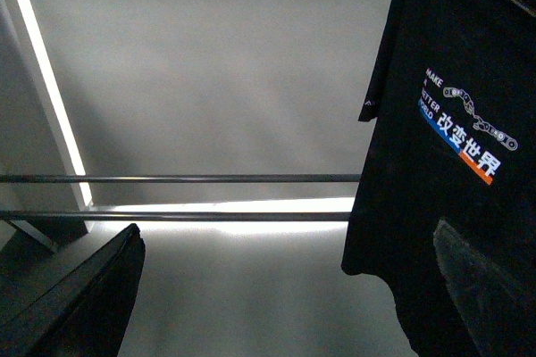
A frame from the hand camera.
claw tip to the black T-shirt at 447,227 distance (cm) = 5
